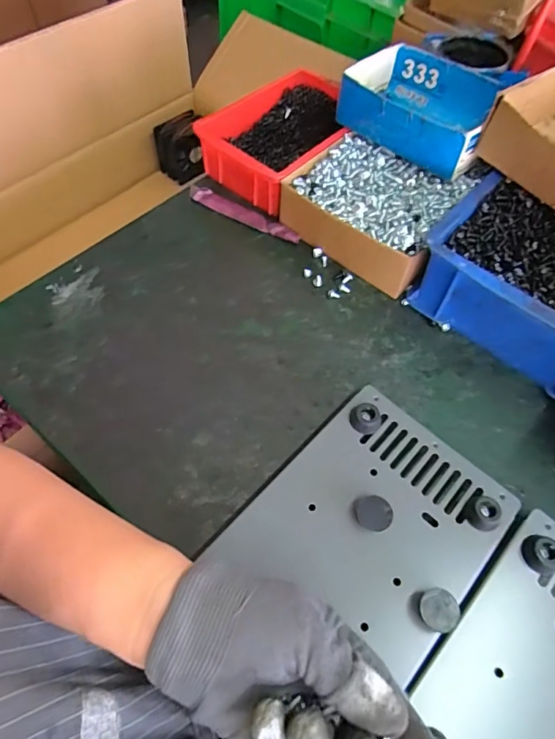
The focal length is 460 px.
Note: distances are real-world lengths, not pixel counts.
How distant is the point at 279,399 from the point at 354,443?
76 millimetres

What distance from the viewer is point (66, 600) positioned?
24.9 centimetres

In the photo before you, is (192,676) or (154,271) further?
(154,271)

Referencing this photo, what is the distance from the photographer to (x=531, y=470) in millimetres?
378

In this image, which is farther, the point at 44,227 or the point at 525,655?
the point at 44,227

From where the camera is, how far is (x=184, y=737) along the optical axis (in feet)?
1.131

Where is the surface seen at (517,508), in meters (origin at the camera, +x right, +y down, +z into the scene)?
(0.181, 0.105, 0.351)

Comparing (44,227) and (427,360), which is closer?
(427,360)

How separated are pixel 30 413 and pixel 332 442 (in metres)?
0.252

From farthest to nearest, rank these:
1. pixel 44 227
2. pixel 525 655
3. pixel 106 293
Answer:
1. pixel 44 227
2. pixel 106 293
3. pixel 525 655

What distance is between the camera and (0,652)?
236 millimetres

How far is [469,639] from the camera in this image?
303 mm

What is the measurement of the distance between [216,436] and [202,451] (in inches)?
0.65

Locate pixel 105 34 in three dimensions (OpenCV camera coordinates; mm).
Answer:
(-255, -495, 686)

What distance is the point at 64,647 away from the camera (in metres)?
0.286

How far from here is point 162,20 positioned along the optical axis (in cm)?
75.8

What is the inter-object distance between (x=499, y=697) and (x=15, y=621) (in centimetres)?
29.1

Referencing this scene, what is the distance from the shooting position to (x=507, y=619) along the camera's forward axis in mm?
311

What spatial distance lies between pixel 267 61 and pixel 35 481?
0.871 m

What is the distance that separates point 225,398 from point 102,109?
617mm

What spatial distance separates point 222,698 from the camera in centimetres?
22.1

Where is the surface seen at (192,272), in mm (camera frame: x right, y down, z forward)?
(-88, -100, 477)

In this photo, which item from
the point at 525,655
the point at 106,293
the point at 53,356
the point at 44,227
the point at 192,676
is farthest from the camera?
the point at 44,227
